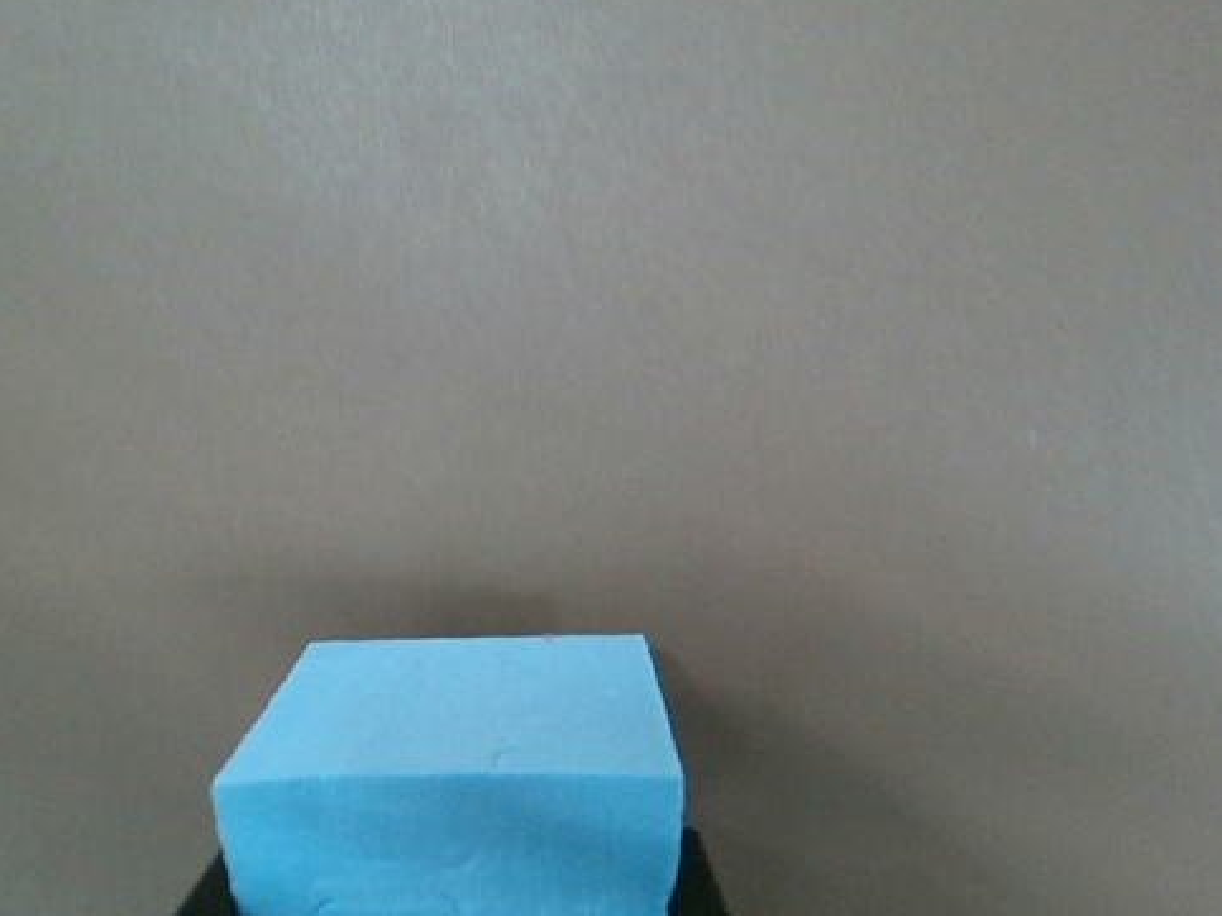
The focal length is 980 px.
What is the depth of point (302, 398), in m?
0.196
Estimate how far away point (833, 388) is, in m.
0.191
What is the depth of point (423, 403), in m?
0.195
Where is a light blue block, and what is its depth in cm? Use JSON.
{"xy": [451, 813], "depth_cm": 13.2}
